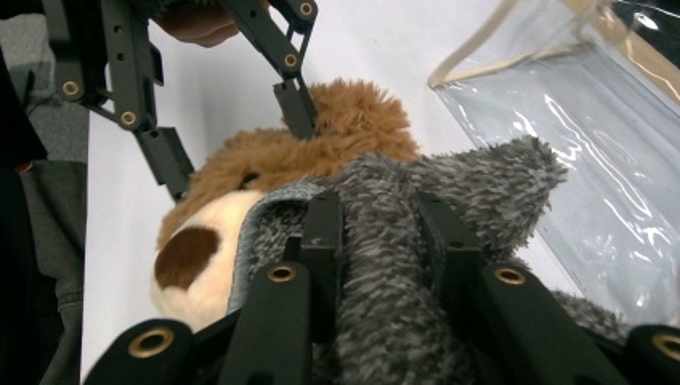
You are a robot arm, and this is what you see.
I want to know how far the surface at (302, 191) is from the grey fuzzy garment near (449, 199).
roughly 4.2 centimeters
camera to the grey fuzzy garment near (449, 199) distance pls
roughly 9.6 centimeters
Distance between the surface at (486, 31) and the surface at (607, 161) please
roughly 14.9 centimeters
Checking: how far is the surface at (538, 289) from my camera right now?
roughly 6.3 centimeters
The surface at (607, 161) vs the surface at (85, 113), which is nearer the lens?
the surface at (607, 161)
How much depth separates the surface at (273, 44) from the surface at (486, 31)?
roughly 10.1 centimeters
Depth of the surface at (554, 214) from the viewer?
roughly 25.1 centimeters
